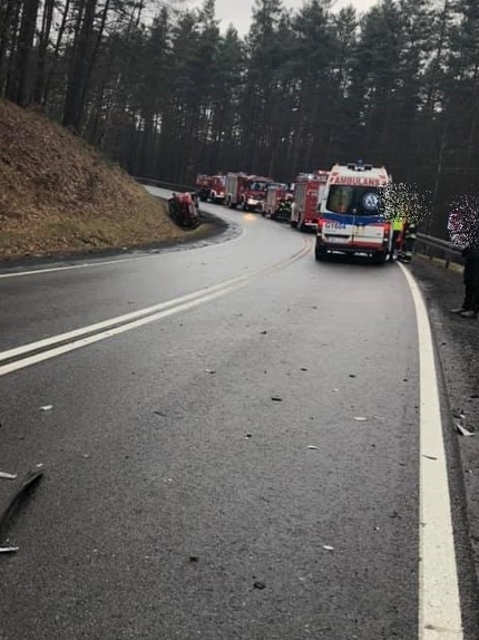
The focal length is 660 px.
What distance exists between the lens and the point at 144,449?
449cm

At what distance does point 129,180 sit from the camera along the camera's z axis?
34.9m

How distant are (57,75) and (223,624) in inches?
1995

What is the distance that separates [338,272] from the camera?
1773cm

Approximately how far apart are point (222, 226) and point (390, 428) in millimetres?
26880

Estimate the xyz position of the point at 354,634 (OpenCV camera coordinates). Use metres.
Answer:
(0.47, 1.30, 2.77)

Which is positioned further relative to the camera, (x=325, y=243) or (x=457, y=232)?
(x=325, y=243)

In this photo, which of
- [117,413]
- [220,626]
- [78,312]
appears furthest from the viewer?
[78,312]

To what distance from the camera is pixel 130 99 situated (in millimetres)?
58526

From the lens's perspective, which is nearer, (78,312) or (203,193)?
(78,312)

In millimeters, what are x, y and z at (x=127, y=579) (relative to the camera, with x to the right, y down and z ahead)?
(-505, 1167, 2979)

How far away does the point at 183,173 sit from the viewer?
261 feet

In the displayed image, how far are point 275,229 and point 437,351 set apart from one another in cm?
2731

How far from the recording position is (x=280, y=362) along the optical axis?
7.28 meters

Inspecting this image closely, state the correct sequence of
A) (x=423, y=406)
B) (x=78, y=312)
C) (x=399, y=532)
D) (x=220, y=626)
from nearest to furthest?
(x=220, y=626) < (x=399, y=532) < (x=423, y=406) < (x=78, y=312)

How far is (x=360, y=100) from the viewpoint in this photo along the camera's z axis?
63.3 m

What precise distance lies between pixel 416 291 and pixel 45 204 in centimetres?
1261

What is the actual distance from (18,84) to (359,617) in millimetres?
34932

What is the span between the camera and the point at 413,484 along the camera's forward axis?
4387 millimetres

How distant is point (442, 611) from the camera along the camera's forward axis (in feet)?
9.84

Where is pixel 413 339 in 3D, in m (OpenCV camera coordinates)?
(2.42, 0.27, 9.38)

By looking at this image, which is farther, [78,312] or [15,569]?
[78,312]

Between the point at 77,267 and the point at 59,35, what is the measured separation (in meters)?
29.3
